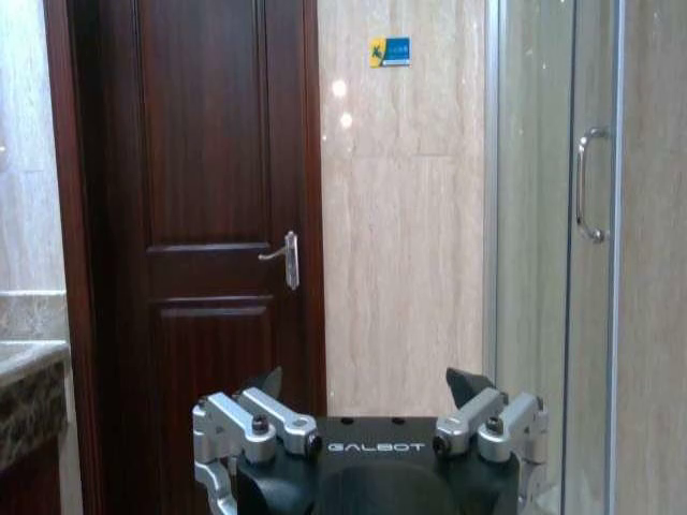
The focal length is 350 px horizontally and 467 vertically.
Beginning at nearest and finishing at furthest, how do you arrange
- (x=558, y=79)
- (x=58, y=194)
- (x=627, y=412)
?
1. (x=627, y=412)
2. (x=558, y=79)
3. (x=58, y=194)

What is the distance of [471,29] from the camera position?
3.496ft

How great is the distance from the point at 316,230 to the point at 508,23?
2.454 feet

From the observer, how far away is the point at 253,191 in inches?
46.54

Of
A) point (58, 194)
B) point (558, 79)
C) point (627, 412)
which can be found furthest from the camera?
point (58, 194)

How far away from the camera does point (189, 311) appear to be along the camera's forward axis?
1201 mm

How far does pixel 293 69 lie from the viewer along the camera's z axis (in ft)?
3.793

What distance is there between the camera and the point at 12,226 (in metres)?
1.083

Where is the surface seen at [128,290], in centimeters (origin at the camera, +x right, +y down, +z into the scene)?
(-76.6, 7.3, 119.4)

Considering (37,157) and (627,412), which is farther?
(37,157)

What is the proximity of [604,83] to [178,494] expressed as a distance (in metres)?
1.524

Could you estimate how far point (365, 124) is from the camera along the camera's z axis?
107.8 cm

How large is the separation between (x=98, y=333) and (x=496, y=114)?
1.363m

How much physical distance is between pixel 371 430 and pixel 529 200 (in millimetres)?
889

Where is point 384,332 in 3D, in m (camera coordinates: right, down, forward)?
(0.116, 0.167, 1.112)

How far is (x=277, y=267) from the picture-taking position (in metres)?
1.194

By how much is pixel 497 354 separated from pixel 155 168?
1.222 meters

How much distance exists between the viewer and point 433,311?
111.2cm

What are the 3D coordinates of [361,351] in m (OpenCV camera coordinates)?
(0.041, 0.214, 1.114)

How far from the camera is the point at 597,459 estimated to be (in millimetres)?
664

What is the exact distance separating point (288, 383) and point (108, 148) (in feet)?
2.817

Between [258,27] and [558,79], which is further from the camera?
[258,27]
